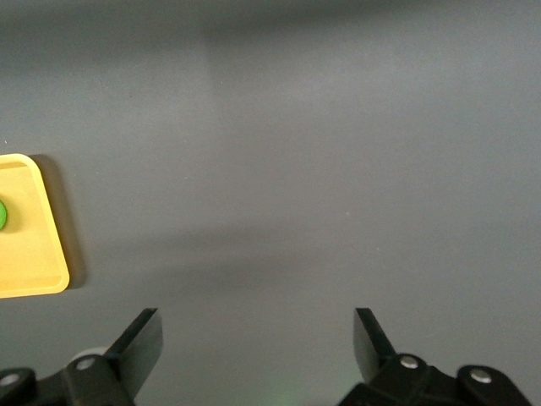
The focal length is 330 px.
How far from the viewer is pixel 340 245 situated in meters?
0.593

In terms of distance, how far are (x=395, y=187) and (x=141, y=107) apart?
45.5 centimetres

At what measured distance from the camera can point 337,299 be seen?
0.618 metres

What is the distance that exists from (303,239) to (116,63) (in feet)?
1.439

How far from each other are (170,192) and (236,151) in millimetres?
141

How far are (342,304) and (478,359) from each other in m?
0.291

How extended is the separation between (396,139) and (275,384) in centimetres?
53.5

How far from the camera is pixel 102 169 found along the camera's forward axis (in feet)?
1.916

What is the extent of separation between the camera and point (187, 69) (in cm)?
53.7

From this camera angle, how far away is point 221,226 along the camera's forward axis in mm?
597

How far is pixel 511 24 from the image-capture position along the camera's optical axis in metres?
0.496

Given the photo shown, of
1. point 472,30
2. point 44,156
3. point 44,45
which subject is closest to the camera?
point 472,30

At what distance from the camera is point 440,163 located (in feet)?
1.801

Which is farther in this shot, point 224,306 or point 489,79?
point 224,306

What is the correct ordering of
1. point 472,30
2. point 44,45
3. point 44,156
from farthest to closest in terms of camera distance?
point 44,156 → point 44,45 → point 472,30

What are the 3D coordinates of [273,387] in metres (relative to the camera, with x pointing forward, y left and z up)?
(0.673, -0.002, -0.380)

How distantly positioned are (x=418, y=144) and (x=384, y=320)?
333 millimetres

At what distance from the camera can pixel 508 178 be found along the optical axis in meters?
0.549

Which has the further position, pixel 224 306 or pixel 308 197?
pixel 224 306

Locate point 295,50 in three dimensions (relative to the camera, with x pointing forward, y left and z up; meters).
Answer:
(0.521, -0.036, 0.246)

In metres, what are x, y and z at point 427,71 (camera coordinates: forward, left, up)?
(0.517, -0.246, 0.211)

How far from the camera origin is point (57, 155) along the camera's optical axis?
582 millimetres

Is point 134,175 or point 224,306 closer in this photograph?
point 134,175
